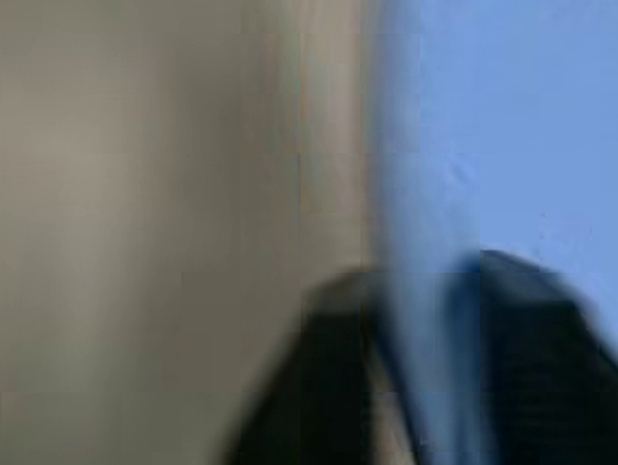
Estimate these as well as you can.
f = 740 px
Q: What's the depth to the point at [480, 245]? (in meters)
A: About 0.095 meters
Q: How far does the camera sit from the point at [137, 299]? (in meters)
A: About 0.253 meters
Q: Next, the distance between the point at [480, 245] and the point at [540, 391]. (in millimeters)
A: About 28 millimeters
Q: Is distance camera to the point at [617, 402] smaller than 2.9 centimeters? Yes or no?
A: No
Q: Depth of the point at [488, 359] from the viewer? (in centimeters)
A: About 7.4 centimeters
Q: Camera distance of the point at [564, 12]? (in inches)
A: About 4.7 inches
